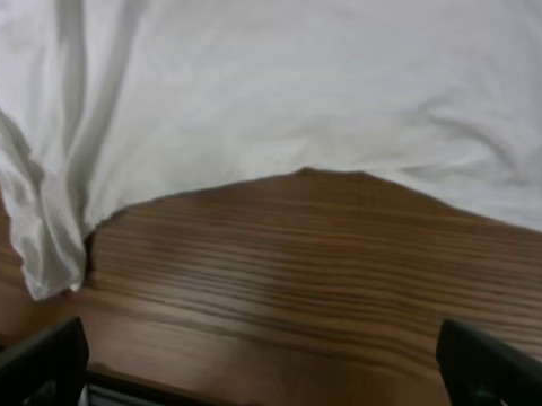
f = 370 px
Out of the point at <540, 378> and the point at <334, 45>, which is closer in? the point at <540, 378>
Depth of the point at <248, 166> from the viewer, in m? 0.325 meters
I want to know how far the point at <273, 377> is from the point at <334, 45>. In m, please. 0.310 meters
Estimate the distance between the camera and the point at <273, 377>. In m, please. 0.362 meters
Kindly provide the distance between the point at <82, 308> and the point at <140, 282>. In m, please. 0.093 meters
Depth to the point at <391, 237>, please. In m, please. 0.304 meters
